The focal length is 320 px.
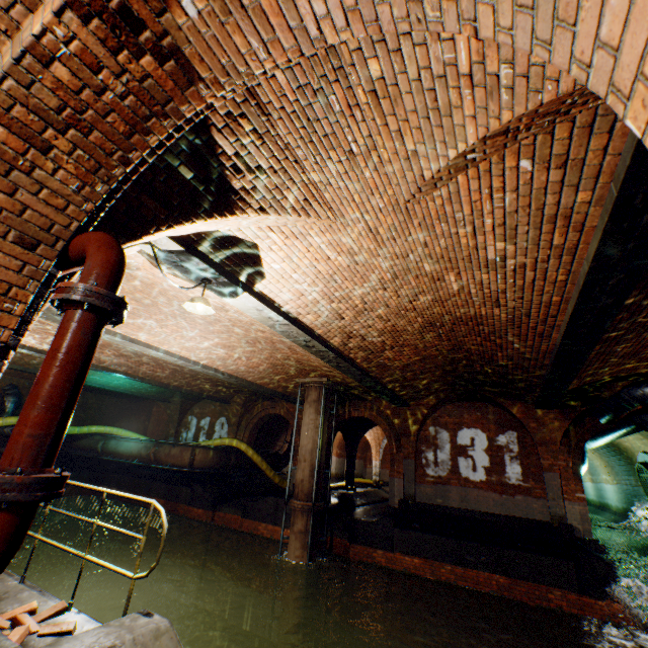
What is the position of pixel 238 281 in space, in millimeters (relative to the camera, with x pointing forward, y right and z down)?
(5016, -1324, -650)

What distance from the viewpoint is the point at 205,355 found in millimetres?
10031

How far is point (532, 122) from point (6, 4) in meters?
3.30

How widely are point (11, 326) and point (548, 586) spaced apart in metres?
13.0

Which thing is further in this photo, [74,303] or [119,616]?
[119,616]

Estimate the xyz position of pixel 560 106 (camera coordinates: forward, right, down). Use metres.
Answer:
(2.20, 1.60, -1.47)

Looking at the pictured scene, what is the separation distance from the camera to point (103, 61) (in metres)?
1.80

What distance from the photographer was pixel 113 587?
15.2 meters

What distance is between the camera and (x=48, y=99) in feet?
6.03

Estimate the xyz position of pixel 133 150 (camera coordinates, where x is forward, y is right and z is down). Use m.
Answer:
(2.18, -1.28, -1.17)

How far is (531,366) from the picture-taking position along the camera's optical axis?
25.8 ft

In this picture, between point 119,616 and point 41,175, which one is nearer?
point 41,175

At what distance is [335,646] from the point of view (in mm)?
10891

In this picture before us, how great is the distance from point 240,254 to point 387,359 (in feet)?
18.2

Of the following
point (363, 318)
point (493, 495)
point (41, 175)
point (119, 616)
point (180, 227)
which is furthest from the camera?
point (119, 616)

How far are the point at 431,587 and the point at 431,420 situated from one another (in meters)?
5.81

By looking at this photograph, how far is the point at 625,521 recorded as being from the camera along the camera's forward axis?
18859 mm

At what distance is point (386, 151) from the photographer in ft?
10.2

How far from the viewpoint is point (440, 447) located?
1355 centimetres

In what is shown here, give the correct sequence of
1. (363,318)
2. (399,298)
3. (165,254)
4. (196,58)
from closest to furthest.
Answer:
(196,58)
(165,254)
(399,298)
(363,318)

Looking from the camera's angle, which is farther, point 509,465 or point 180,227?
point 509,465

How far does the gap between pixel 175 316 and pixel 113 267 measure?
6088 millimetres

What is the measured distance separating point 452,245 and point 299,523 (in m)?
10.4
